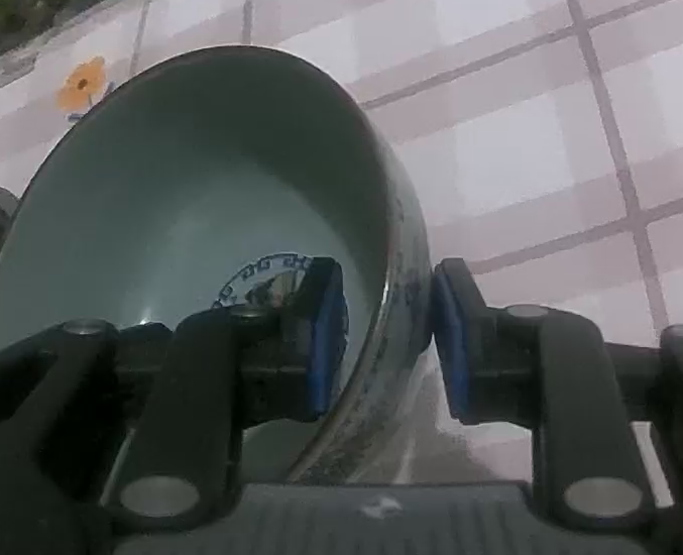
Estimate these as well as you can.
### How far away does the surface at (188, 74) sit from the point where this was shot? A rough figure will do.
About 7 inches.

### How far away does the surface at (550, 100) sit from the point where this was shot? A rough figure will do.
About 10 inches.

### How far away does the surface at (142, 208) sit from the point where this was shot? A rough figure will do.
About 7 inches.

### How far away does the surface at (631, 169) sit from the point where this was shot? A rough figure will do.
About 9 inches.

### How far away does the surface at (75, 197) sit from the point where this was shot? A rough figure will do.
About 7 inches.

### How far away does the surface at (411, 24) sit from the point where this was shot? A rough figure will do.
About 11 inches.

